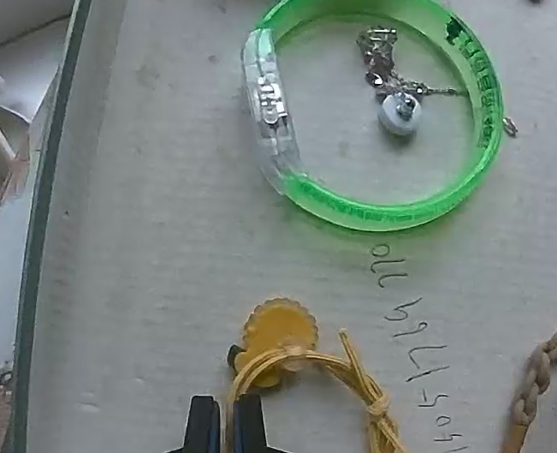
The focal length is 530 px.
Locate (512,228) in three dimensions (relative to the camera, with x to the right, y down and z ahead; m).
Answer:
(0.072, -0.001, 0.151)

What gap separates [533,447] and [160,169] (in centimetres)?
14.1

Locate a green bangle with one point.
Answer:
[378, 117]

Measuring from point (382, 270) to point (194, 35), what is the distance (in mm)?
92

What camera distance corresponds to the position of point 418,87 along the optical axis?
157 mm

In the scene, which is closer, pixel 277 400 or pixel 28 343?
pixel 28 343

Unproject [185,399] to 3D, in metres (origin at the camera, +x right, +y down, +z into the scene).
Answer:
(-0.025, 0.047, 0.136)

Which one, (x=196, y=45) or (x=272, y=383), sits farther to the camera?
(x=196, y=45)

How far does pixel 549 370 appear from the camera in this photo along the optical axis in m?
0.142

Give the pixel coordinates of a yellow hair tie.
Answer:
(309, 375)

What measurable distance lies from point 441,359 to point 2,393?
0.132 meters

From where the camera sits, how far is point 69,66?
0.400ft

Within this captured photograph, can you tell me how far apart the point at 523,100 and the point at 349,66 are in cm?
6.0

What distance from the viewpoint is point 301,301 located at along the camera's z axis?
0.469 feet

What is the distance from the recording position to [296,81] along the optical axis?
15.5 cm

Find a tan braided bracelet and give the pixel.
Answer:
(549,426)

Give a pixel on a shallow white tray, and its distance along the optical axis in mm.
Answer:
(137,169), 149 mm

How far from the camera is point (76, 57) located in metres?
0.124

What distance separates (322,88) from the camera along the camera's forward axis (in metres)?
0.155

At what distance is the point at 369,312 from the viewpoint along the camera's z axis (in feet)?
0.470

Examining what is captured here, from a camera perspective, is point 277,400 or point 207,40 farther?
point 207,40
